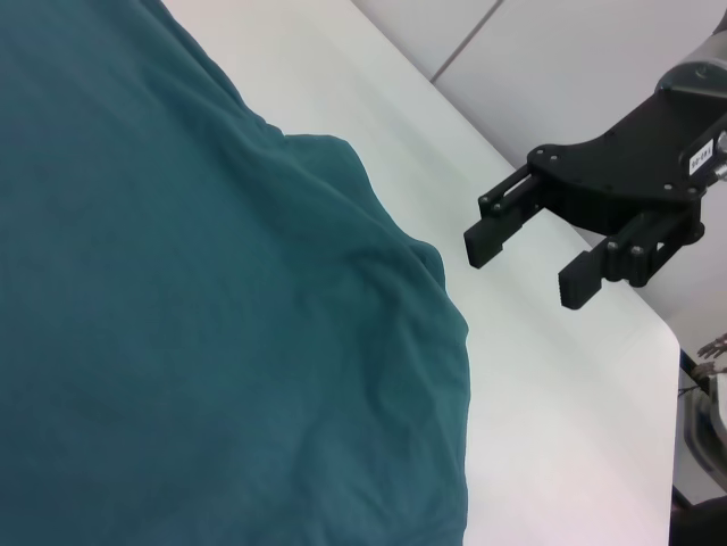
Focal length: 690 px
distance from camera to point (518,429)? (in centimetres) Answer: About 45.1 centimetres.
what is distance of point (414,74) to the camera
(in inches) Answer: About 29.8 inches.
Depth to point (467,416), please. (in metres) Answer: About 0.406 metres.
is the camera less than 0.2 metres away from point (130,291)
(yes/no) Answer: No.
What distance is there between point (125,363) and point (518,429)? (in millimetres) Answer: About 262 millimetres.
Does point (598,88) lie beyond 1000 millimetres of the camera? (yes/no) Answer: No.
